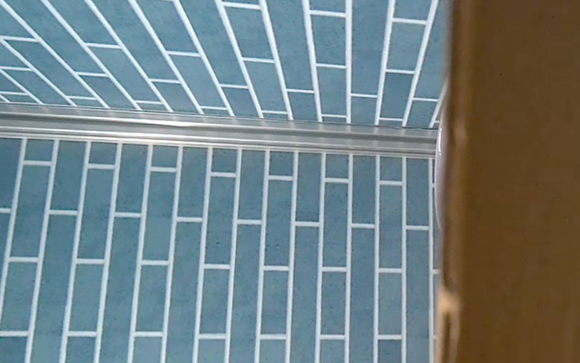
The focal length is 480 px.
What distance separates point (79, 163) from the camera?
80.4 centimetres

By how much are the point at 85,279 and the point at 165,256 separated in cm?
10.5

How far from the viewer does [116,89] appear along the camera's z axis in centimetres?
73.1

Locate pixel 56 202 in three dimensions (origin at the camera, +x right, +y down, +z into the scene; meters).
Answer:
(-0.306, 0.037, 0.789)

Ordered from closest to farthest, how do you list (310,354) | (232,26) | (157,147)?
(232,26), (310,354), (157,147)

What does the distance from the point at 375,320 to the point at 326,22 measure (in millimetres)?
382

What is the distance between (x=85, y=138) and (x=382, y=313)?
48.5cm

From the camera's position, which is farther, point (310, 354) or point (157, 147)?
point (157, 147)

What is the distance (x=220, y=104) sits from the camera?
74.3 centimetres

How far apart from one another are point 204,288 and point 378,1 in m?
0.44

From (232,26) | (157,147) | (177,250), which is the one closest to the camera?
(232,26)

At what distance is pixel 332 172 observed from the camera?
0.76 meters

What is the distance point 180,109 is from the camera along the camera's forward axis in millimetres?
769

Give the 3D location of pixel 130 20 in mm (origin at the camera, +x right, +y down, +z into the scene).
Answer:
(-148, -146, 584)

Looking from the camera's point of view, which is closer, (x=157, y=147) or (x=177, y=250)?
(x=177, y=250)

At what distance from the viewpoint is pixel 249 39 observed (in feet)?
1.92

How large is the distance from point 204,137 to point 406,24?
1.210 ft

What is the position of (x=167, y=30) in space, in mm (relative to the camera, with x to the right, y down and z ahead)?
(-116, -143, 593)

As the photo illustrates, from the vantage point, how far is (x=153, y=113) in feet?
2.56

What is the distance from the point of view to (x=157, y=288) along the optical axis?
0.74 meters

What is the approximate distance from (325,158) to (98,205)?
1.059 feet

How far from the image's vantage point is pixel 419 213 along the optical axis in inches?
28.62
